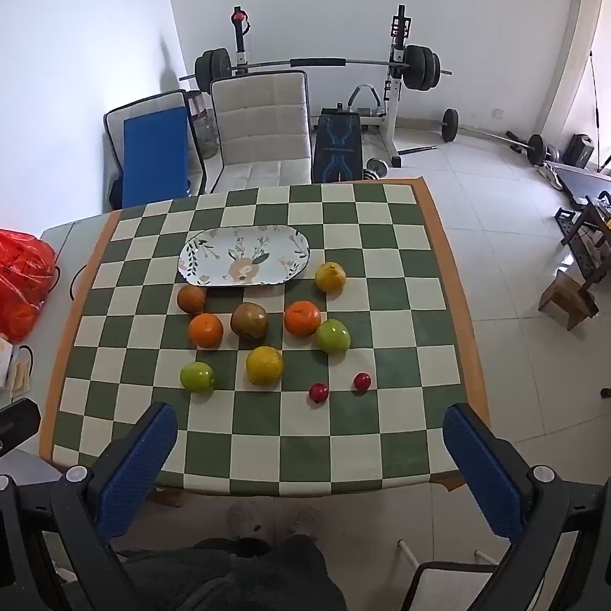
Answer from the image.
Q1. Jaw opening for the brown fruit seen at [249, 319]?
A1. 0.062 meters

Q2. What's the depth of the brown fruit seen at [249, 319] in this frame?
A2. 0.530 meters

